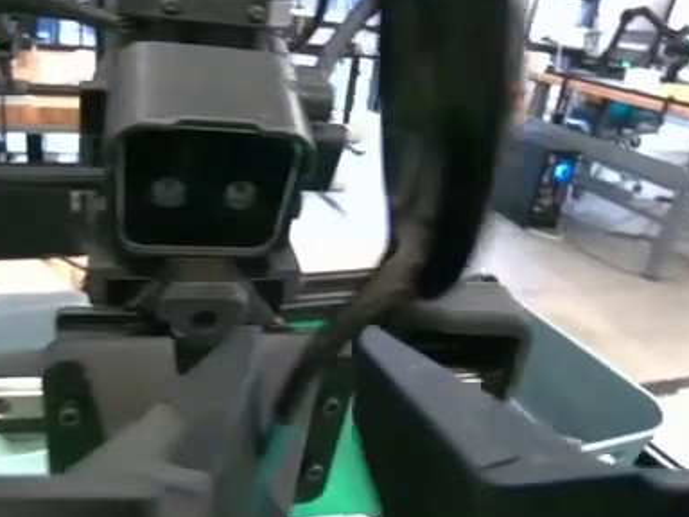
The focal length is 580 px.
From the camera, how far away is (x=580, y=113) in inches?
154.93

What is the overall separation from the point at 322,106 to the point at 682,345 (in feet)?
8.869

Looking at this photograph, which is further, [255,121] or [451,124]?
[255,121]

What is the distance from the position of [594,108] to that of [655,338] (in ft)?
6.067

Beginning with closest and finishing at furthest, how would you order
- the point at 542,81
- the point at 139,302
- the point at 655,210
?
1. the point at 139,302
2. the point at 655,210
3. the point at 542,81

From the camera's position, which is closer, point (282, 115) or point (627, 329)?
point (282, 115)

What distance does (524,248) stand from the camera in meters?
3.199

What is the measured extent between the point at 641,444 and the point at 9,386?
39.6 centimetres

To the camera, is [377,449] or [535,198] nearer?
[377,449]

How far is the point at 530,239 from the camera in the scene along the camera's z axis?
332.0 cm

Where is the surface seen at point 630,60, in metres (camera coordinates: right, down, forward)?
(1.668, -1.172, 3.686)

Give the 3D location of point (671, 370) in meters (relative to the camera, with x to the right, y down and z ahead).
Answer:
(1.166, 0.404, 2.280)

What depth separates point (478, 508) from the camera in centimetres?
6.4

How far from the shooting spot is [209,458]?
6.0 cm

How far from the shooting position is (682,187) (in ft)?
9.714

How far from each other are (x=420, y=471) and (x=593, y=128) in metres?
4.119

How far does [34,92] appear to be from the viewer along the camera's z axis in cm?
131.6

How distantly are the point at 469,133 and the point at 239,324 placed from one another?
86 millimetres

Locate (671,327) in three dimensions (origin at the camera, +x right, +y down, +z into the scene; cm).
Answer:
(132.6, 28.3, 259.2)

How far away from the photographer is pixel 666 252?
3.053 metres

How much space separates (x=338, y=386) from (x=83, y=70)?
1567mm

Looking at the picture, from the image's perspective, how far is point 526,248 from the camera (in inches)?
126.06

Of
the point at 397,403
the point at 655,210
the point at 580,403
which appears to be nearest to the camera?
the point at 397,403
